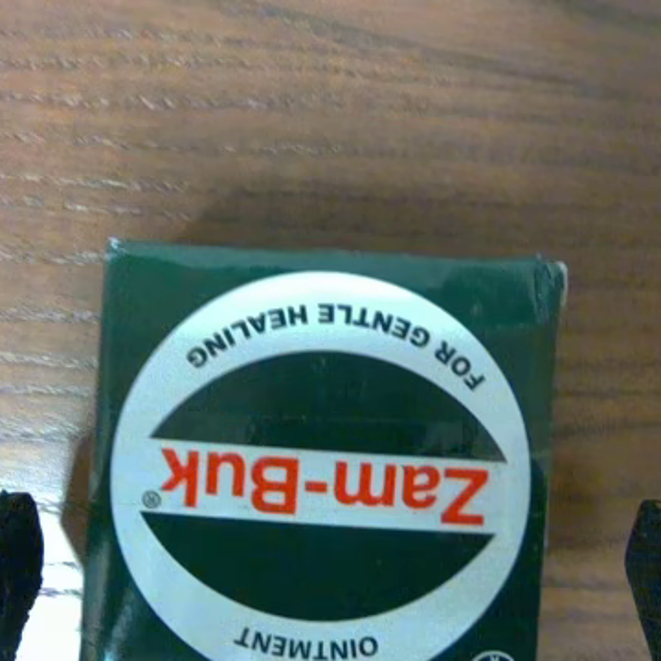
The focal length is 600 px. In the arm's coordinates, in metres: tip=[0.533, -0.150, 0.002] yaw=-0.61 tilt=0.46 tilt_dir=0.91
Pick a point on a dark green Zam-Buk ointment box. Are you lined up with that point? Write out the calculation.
Dark green Zam-Buk ointment box: at (324, 448)
Going straight down, the gripper lands at: (331, 546)
Error right in the image ≈ -0.002 m
Error up in the image ≈ 0.018 m
Image right, in the arm's axes = (cos(yaw), sin(yaw)) = (cos(-0.61), sin(-0.61)) = (0.820, -0.573)
Image up, in the arm's axes = (-sin(yaw), cos(yaw)) = (0.573, 0.820)
Move = error right × image right + error up × image up = -0.002 × (0.820, -0.573) + 0.018 × (0.573, 0.820) = (0.009, 0.016) m
Target = tip + move = (0.533, -0.150) + (0.009, 0.016) = (0.542, -0.134) m
Distance to move = √(0.009² + 0.016²) = 0.018 m
Lined up (within 0.02 m)? 0.018 < 0.02, so yes
